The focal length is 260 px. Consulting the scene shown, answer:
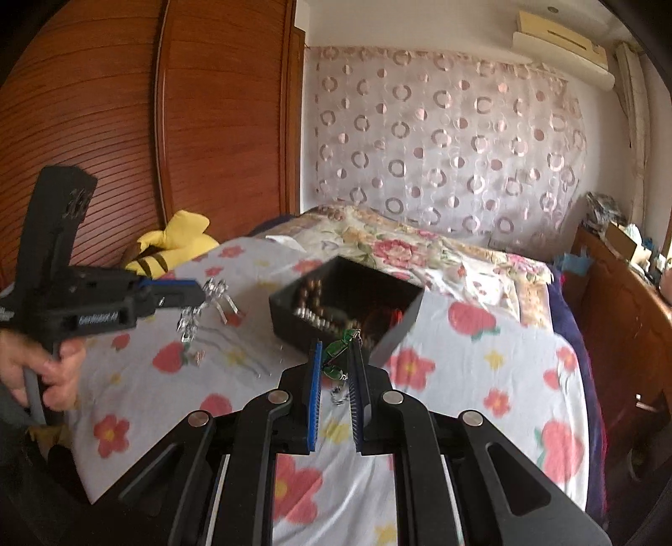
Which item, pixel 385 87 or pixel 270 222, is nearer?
pixel 270 222

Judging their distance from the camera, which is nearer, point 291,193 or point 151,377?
point 151,377

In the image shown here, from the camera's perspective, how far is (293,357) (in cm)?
27.2

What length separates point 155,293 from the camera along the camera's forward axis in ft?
0.492

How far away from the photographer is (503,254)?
1144 mm

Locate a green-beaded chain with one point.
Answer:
[336, 351]

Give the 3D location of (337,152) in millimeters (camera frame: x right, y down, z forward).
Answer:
(25, -1131, 2044)

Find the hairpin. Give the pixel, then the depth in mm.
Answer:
(212, 294), 204 mm

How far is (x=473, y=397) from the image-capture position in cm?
22.3

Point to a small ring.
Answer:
(198, 356)

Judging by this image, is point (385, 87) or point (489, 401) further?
point (385, 87)

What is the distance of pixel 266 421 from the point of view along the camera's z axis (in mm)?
68

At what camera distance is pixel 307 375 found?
9.5 centimetres

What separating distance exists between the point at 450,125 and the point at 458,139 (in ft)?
0.386

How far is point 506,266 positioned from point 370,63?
6.028 feet

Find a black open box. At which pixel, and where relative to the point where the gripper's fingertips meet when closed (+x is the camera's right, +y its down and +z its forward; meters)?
[290, 313], offset (-0.045, -0.007, 0.123)

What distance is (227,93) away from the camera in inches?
31.02

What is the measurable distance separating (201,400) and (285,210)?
135.0cm

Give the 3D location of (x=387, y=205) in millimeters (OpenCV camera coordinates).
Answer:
(444, -657, 2079)

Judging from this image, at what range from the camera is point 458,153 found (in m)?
1.611

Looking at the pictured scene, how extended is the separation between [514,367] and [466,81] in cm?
203.6
